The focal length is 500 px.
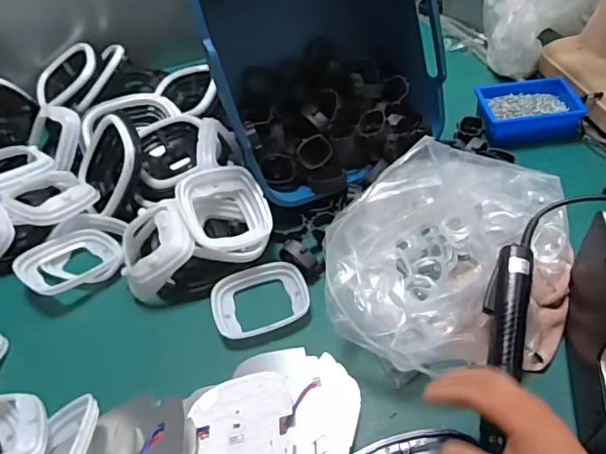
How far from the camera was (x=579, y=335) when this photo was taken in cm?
47.2

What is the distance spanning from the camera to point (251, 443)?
0.447 metres

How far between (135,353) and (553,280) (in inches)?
19.15

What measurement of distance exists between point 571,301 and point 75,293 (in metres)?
0.572

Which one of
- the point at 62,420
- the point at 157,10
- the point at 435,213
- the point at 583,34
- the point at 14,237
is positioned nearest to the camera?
the point at 62,420

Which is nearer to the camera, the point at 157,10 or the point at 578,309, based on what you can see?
the point at 578,309

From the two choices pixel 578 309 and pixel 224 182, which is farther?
pixel 224 182

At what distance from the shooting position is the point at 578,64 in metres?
0.782

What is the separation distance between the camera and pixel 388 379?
0.495m

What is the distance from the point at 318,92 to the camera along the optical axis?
684 millimetres

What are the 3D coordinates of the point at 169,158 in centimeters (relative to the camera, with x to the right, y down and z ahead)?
(-18.1, -9.4, 76.3)

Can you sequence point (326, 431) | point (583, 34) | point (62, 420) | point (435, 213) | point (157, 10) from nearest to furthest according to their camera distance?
1. point (326, 431)
2. point (62, 420)
3. point (435, 213)
4. point (583, 34)
5. point (157, 10)

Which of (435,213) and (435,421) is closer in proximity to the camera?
(435,421)

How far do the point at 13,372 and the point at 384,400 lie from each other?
40.2 centimetres

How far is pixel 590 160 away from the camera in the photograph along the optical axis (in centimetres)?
69.3

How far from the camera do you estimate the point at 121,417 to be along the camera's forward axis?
1.611 feet

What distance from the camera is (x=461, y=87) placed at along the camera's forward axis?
2.985ft

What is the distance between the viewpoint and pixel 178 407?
468 millimetres

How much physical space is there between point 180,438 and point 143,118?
0.543 m

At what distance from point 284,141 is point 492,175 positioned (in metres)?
0.274

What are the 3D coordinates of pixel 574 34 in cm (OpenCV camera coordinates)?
(49.5, -34.9, 86.5)

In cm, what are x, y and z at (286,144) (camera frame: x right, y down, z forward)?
(-1.5, -10.7, 68.2)

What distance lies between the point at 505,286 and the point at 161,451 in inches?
14.07
